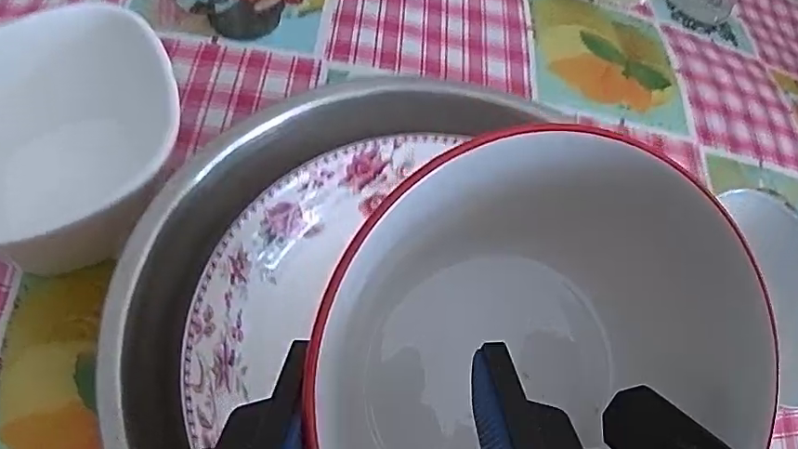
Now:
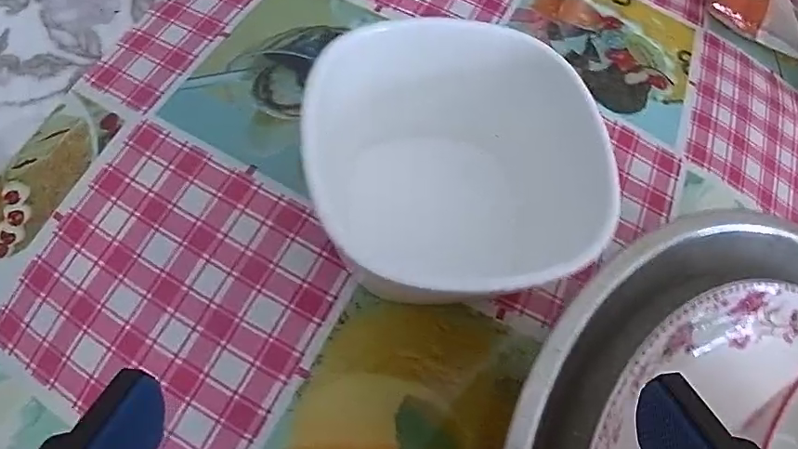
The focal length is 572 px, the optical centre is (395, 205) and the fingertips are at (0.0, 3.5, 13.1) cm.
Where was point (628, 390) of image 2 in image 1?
[226, 284]
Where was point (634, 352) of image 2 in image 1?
[216, 246]
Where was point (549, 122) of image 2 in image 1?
[123, 73]
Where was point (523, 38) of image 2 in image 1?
[100, 7]
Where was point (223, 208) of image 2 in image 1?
out of view
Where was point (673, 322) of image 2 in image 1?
[256, 207]
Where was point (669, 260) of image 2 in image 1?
[252, 152]
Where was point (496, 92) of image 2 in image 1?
[89, 65]
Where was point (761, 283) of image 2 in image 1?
[368, 143]
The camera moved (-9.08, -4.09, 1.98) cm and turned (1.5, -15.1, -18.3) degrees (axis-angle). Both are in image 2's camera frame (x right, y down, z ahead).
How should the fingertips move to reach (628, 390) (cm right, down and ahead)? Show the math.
In image 1: (226, 284)
Lens distortion: too large to triangulate
Depth ≈ 17.2 cm
Right of the camera ≈ 7.8 cm
Down from the camera ≈ 6.2 cm
From the fingertips = (right, down, depth) − fingertips = (7.8, 6.2, 17.2) − (0.0, 3.5, 13.1) = (7.8, 2.7, 4.1) cm
Would closing now pinch that exact spot? no
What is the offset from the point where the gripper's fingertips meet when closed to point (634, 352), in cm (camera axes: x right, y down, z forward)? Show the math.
In image 1: (216, 246)
Lens distortion: too large to triangulate
Depth ≈ 17.3 cm
Right of the camera ≈ 7.9 cm
Down from the camera ≈ 4.9 cm
From the fingertips = (right, down, depth) − fingertips = (7.9, 4.9, 17.3) − (0.0, 3.5, 13.1) = (7.9, 1.4, 4.2) cm
Would closing now pinch that exact spot? no
